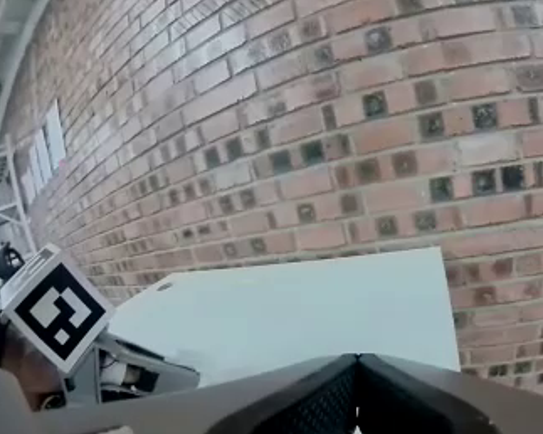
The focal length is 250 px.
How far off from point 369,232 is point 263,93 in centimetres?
37.6

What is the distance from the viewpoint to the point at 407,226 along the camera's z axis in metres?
0.442

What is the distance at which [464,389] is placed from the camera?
5.0cm

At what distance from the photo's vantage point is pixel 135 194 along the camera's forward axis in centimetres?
87.2

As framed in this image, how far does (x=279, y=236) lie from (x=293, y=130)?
24.3cm

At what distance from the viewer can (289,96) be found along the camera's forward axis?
50.5 centimetres

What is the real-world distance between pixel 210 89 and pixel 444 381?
68.6 centimetres

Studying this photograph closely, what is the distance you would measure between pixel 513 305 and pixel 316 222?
0.478 meters

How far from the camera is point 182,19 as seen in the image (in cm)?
60.6

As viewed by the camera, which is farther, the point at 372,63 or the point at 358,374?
the point at 372,63

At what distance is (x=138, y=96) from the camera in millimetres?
754

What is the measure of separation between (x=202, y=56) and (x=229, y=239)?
1.528ft

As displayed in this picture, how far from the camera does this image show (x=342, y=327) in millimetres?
301

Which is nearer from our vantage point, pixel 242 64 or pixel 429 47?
pixel 429 47

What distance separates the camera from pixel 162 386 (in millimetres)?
223

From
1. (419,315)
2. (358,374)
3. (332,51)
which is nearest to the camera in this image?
(358,374)

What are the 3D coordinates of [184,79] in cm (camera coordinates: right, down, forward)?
(-24.2, -35.0, 64.3)

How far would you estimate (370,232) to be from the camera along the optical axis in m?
0.487

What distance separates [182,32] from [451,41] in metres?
0.644

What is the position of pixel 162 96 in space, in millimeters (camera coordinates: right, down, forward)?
(-319, -329, 698)

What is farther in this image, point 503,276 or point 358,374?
point 503,276

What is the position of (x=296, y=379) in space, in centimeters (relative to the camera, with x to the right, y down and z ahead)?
(0.5, 5.3, 7.5)

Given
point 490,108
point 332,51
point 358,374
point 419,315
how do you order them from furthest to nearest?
point 332,51
point 490,108
point 419,315
point 358,374
